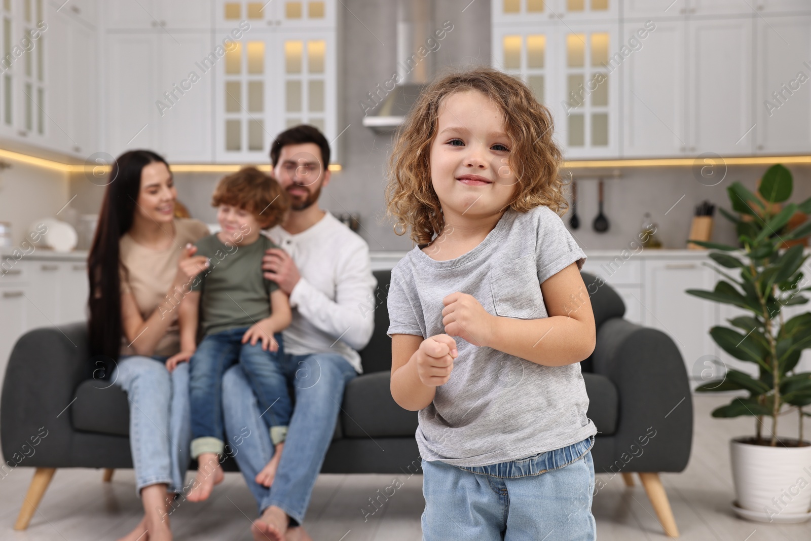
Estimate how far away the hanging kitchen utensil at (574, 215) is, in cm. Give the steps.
Edges: (574, 179), (574, 229)
Actual size ≈ 31.9 cm
Size in the image = 229 - 179 = 50 px
Focal length ≈ 670 px
Depth = focal length * actual size / size in the image = 670 * 31.9 / 50 = 427.5 cm
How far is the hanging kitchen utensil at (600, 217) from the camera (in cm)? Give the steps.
Edges: (601, 178), (600, 233)
Actual size ≈ 35.1 cm
Size in the image = sqrt((601 - 600)^2 + (233 - 178)^2) = 55 px
Depth = focal length * actual size / size in the image = 670 * 35.1 / 55 = 427.6 cm
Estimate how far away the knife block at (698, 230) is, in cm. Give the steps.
Edges: (703, 215), (697, 249)
Actual size ≈ 20.8 cm
Size in the image = sqrt((703 - 697)^2 + (249 - 215)^2) = 35 px
Depth = focal length * actual size / size in the image = 670 * 20.8 / 35 = 398.2 cm
